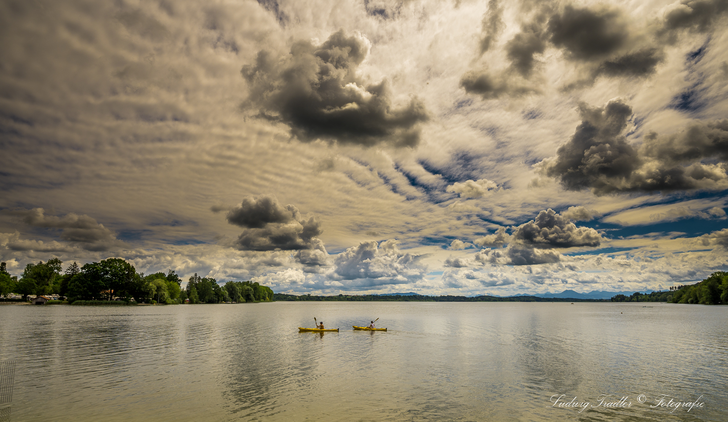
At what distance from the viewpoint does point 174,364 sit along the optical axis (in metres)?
37.6

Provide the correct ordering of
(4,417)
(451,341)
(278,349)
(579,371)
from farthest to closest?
(451,341), (278,349), (579,371), (4,417)

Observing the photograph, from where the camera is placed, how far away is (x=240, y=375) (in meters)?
33.3

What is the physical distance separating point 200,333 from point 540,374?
194ft

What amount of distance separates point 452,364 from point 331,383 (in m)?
16.2

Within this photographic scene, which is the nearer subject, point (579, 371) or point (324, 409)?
point (324, 409)

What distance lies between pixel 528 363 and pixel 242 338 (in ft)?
149

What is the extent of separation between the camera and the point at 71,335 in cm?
5703

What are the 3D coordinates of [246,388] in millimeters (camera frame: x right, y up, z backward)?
(-9803, -14820, -28938)

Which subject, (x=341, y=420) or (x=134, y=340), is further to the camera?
(x=134, y=340)

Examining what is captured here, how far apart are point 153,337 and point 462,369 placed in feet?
164

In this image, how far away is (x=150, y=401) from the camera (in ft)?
82.7

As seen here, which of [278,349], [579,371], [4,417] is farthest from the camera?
[278,349]

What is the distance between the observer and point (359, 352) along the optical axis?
161 feet

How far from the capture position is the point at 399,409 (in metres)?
24.5

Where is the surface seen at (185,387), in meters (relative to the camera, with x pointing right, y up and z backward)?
(-14.79, -14.65, -28.67)

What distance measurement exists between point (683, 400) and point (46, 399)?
4848cm

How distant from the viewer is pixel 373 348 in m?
52.5

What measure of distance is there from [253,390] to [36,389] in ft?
55.5

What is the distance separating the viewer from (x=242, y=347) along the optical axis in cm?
5053

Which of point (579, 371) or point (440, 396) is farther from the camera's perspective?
point (579, 371)

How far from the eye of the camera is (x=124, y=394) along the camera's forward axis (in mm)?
26500

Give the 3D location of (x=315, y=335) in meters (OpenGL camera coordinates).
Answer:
(-9.49, -24.40, -67.88)
